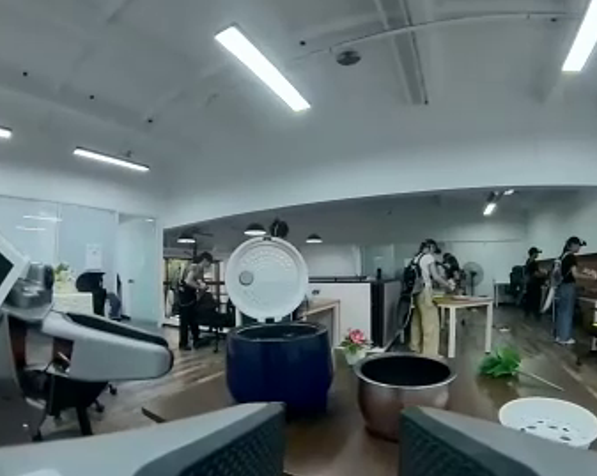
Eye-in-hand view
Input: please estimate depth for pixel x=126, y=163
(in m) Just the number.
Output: 4.07
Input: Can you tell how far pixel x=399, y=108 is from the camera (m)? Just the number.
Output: 3.34
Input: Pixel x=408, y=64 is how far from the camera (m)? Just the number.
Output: 2.56
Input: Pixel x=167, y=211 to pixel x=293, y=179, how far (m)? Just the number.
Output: 3.18
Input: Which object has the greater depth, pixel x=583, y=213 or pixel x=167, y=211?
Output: pixel x=167, y=211
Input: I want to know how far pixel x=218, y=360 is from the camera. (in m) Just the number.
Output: 3.20
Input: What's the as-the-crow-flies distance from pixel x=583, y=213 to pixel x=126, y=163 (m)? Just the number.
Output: 7.79
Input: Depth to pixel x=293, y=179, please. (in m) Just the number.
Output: 4.08
